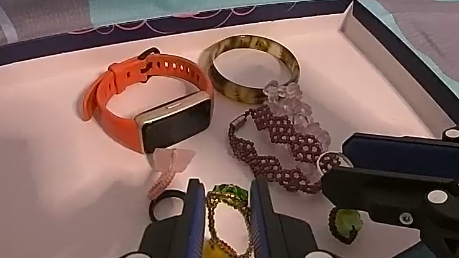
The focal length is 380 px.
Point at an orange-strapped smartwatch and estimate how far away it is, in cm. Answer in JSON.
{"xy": [164, 125], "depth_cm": 18.9}
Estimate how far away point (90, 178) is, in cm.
18.1
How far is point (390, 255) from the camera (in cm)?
16.4
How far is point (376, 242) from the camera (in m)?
0.169
